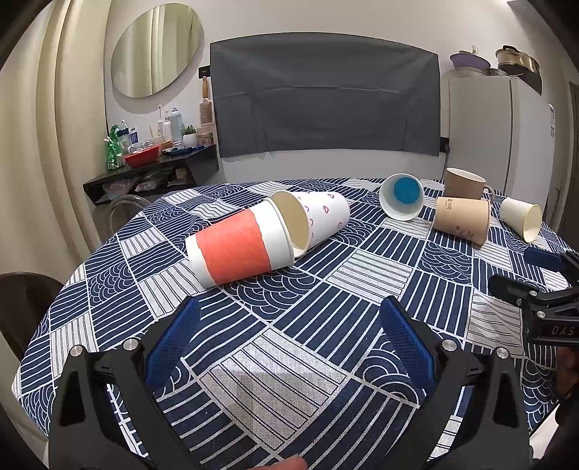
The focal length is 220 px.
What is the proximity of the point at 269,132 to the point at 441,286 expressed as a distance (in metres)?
0.956

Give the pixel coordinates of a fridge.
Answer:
[507, 145]

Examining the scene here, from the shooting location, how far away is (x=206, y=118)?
0.904 meters

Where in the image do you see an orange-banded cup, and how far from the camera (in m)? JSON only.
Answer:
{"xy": [238, 249], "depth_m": 0.189}

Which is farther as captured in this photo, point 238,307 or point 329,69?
point 329,69

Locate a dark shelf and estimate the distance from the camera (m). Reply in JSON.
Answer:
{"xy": [145, 170], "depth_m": 0.742}

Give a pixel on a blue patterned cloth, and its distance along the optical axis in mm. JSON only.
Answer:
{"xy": [290, 325], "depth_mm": 169}

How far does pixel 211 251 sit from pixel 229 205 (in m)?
0.243

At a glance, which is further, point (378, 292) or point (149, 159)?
point (149, 159)

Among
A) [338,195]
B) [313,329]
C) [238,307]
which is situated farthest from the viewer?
[338,195]

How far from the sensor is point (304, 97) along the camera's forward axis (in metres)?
0.864

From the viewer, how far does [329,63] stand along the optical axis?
77.8cm

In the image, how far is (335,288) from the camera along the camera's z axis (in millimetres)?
205

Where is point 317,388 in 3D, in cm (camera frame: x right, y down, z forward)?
(1.8, 9.9, 12.0)

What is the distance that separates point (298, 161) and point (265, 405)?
101.5 centimetres

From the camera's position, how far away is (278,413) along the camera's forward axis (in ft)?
0.345

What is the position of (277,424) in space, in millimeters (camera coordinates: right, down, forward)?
(-7, 113, 98)

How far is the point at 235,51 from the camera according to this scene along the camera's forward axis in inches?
29.47

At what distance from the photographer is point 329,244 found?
0.904 feet

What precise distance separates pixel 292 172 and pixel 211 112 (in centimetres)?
49.9

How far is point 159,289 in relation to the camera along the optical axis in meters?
0.207
